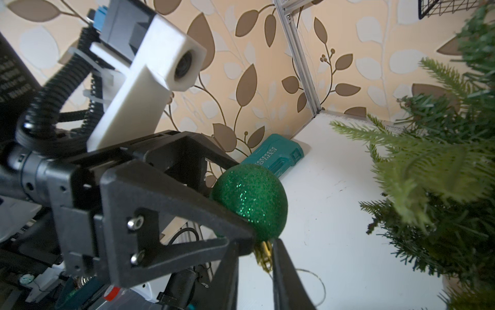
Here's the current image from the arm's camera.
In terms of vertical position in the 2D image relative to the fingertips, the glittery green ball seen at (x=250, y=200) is further up.
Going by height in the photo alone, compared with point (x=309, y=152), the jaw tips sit lower.
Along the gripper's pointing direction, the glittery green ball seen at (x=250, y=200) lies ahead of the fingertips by 2.8 centimetres.
